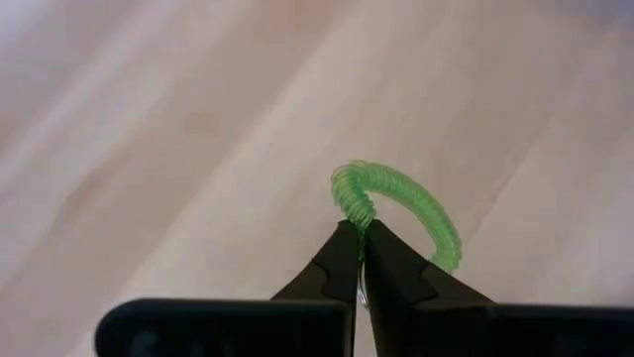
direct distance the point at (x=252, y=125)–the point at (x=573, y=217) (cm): 19.5
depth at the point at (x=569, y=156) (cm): 19.3
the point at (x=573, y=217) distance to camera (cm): 18.8
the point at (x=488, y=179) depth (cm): 18.7
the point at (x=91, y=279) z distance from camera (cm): 16.1
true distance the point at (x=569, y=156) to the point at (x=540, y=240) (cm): 5.6
